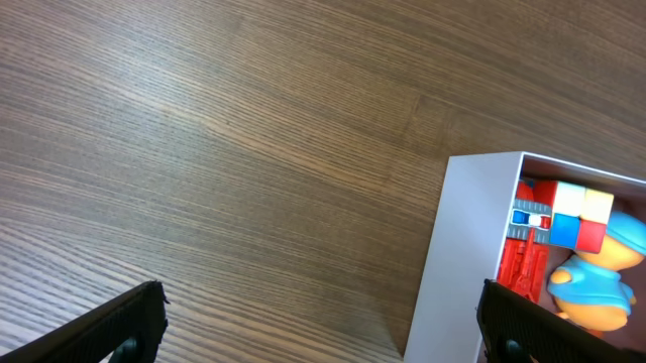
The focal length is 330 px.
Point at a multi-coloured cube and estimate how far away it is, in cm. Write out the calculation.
Location: (581, 205)
Edge pixels: (561, 246), (575, 184)
Size in the image = sqrt((575 - 561)^2 + (246 - 184)^2) = 64 px
Actual size ≈ 4.9 cm
Distance from the camera = focal length * actual size / size in the image = 330 * 4.9 / 64 = 25.3 cm
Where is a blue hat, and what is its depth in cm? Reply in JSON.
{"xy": [627, 228], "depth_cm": 26.2}
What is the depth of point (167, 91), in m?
0.261
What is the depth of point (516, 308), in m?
0.077
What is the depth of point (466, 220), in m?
0.241
